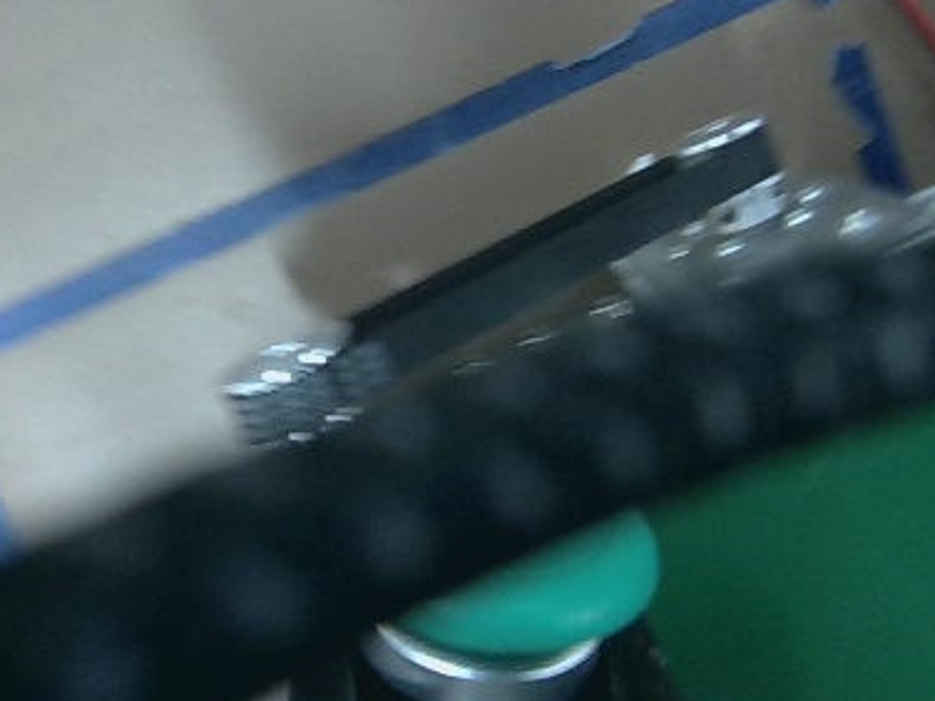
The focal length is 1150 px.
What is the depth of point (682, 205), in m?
0.253
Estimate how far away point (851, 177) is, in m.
0.265
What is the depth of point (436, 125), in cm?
25.9
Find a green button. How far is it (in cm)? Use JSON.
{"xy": [583, 587], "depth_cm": 12.7}
